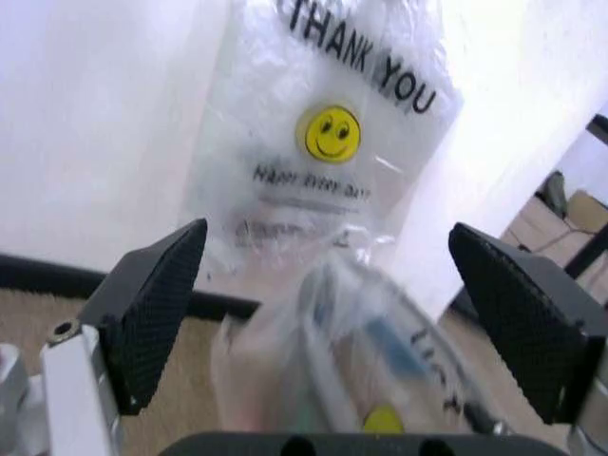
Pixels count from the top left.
Operator: Which lies at the greater depth: the surface at (x=313, y=94) or the surface at (x=34, y=319)?
Robot: the surface at (x=34, y=319)
Operator: Estimate how far the surface at (x=130, y=161) lies from the surface at (x=553, y=284) in the physical scene. No need to be exact.
Robot: about 0.46 m
Operator: Depth-wise, which is further back, the surface at (x=366, y=253) or the surface at (x=313, y=47)?
Robot: the surface at (x=366, y=253)
Operator: What's the distance from my viewpoint to the surface at (x=357, y=216)? No need to be exact.
Robot: about 0.52 m
Operator: what depth is the surface at (x=553, y=284) at
No need to be exact.
Robot: about 0.09 m
Operator: Camera distance of the surface at (x=130, y=161)? No need to be exact.
Robot: about 0.42 m
Operator: Quick check: how far is the surface at (x=357, y=216) from the surface at (x=366, y=253)? No need to be exact.
Robot: about 0.07 m
Operator: I'd like to know the distance between the surface at (x=313, y=47) and the surface at (x=34, y=319). No need to be exact.
Robot: about 0.51 m
